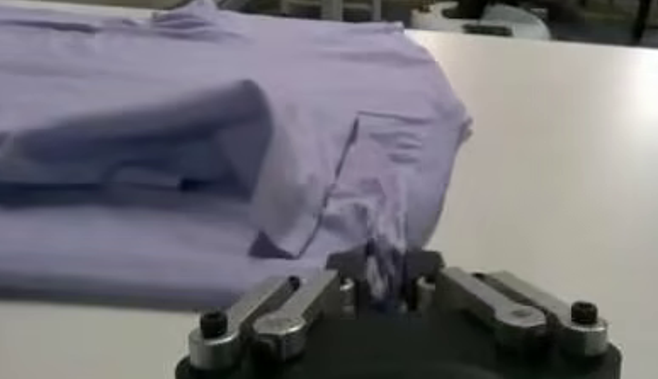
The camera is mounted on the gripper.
Input: What is the depth value of the spot at [286, 33]? No need to be exact.
Output: ~461 mm.
Input: How far away from the viewer does the cloth @ [363, 162] sit? No need to be exact.
Output: ~289 mm.
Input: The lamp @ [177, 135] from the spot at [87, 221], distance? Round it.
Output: I can't spot any lamp.
